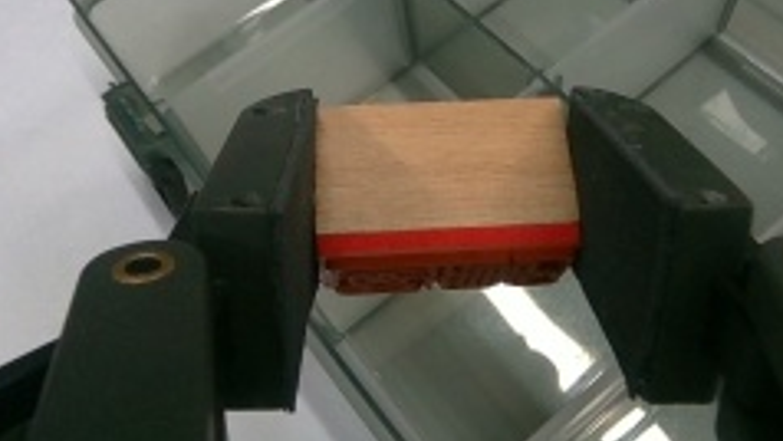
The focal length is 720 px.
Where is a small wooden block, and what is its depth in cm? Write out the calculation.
Location: (445, 212)
Edges: (442, 102), (450, 286)
Span in pixels = √((450 − 442)² + (286 − 102)²) = 184 px
Real span ≈ 2.6 cm
Distance from the camera = focal length × real span ÷ span in pixels = 720 × 2.6 ÷ 184 = 10.2 cm
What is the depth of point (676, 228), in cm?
7.1
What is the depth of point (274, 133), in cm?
9.0
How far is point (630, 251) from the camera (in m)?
0.080
